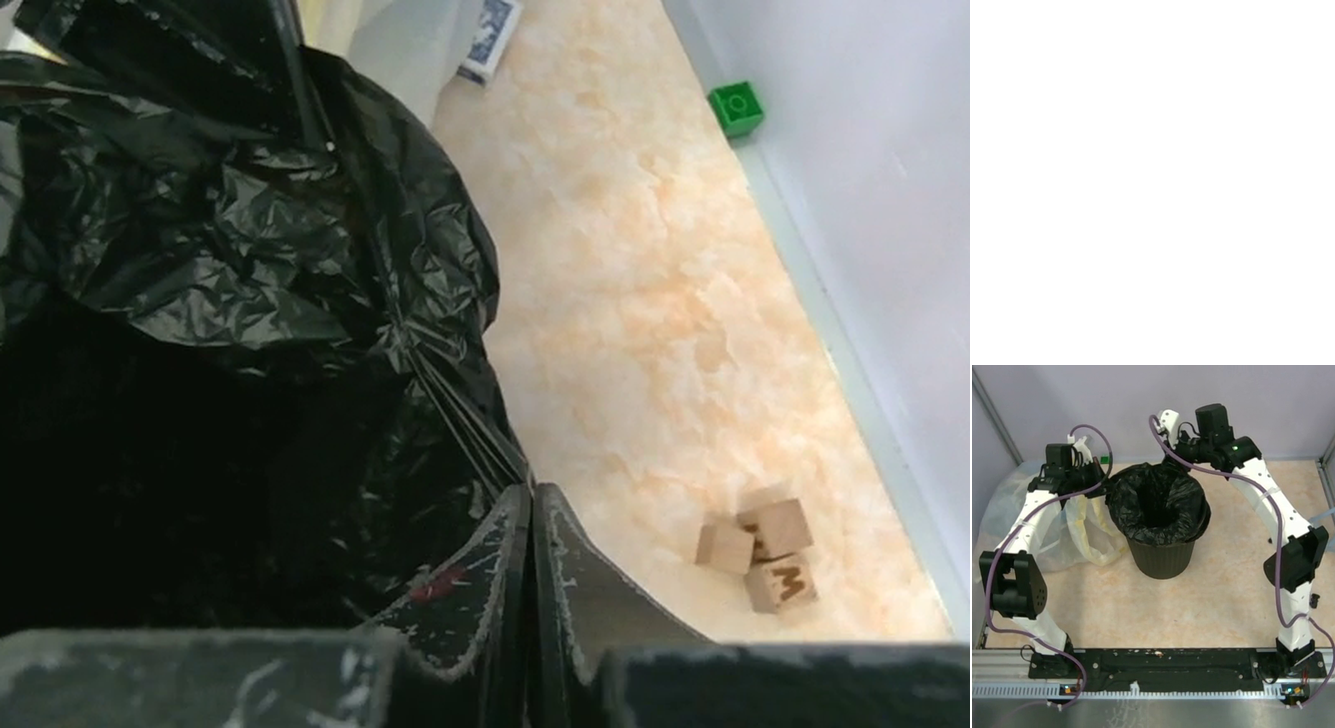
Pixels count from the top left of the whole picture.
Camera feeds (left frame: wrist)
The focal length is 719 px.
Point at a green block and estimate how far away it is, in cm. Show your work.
Position in the image: (736, 108)
Endpoints: (725, 85), (749, 134)
Size in the image = √((749 - 725)² + (134 - 85)²) = 55 px
Real size ≈ 4.1 cm
Distance = focal length × real size / size in the image = 719 × 4.1 / 55 = 53.6 cm
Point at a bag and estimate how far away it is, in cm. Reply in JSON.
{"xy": [182, 249], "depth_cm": 16.5}
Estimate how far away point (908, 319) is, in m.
0.47
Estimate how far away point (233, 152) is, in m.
0.17
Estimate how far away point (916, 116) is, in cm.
41.8
